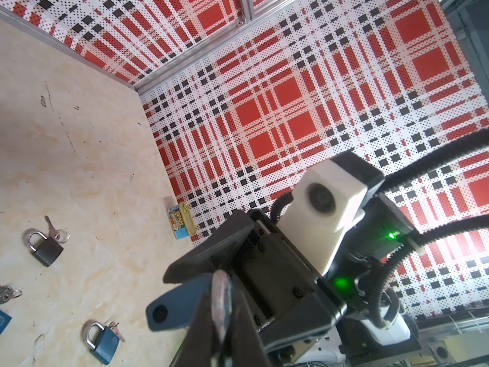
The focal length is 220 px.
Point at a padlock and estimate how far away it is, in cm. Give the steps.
Pixel: (47, 251)
Opposite edges: (29, 233), (56, 258)
Apparent span = √((56 − 29)² + (258 − 233)²) = 37 px
True span ≈ 5.1 cm
Depth = focal length × true span / apparent span = 220 × 5.1 / 37 = 30.3 cm
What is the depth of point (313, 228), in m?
0.160
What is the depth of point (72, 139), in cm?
45.6
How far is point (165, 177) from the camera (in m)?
0.760
